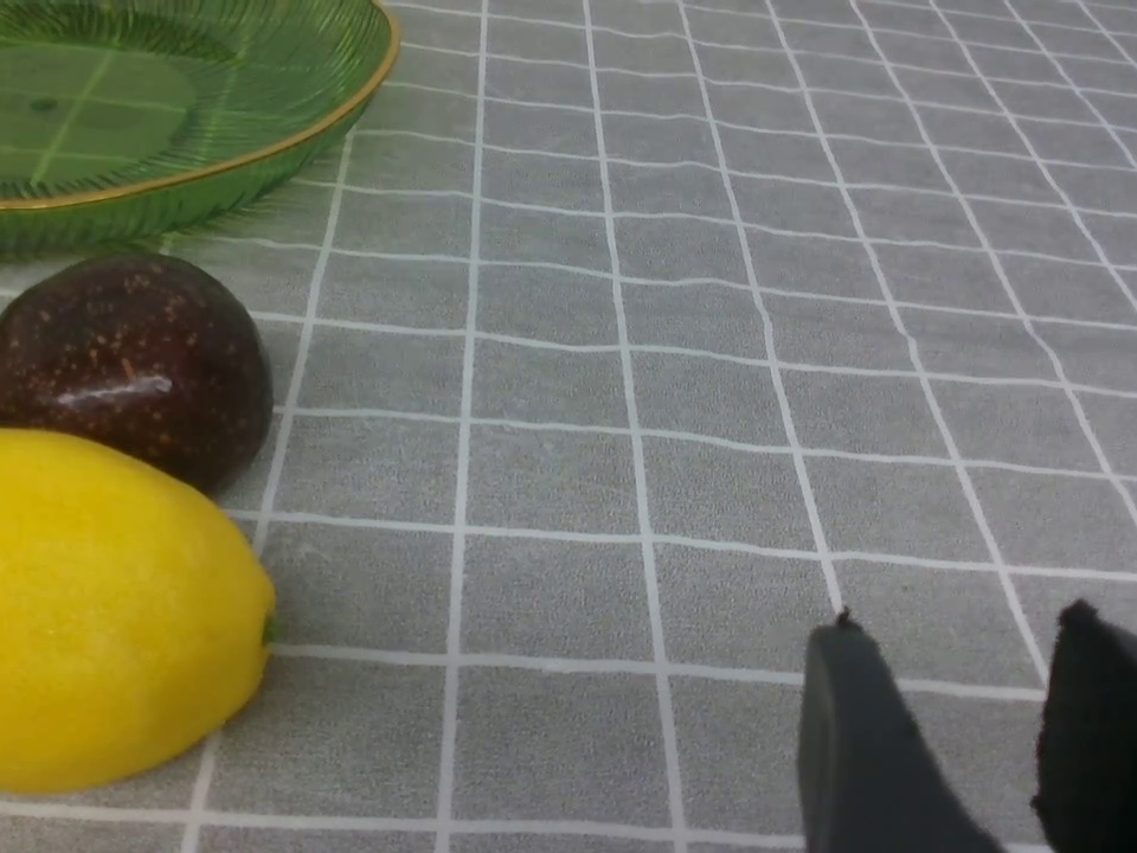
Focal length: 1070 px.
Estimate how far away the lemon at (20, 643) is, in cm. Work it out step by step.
Physical size ≈ 6.6 cm
Endpoints: (20, 430), (20, 793)
Apparent size = 793 − 430 = 363 px
Distance = focal length × physical size ÷ apparent size = 1070 × 6.6 ÷ 363 = 19.5 cm
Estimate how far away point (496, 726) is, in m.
0.236
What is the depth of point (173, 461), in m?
0.237
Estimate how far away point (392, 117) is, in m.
0.420
